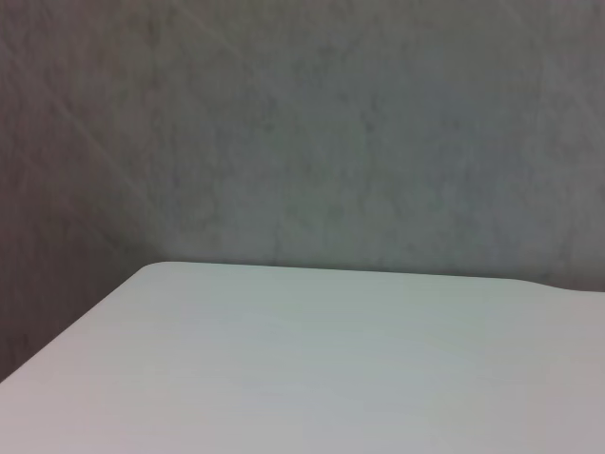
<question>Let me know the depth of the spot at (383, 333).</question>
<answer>roughly 0.48 m</answer>
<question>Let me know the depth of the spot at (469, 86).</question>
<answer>roughly 0.54 m</answer>
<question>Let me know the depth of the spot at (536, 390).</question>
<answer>roughly 0.40 m</answer>
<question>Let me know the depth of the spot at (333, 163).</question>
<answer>roughly 0.58 m</answer>
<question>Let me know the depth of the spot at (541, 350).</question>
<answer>roughly 0.45 m</answer>
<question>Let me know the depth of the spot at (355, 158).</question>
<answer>roughly 0.58 m</answer>
